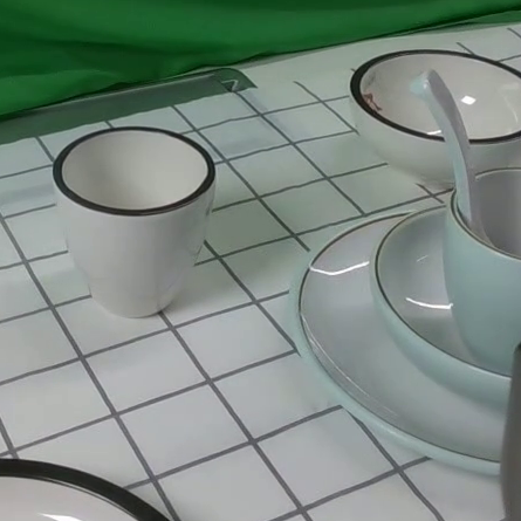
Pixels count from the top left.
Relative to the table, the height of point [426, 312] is 23mm.
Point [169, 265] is 39mm above the table.
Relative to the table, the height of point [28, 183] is 0mm.
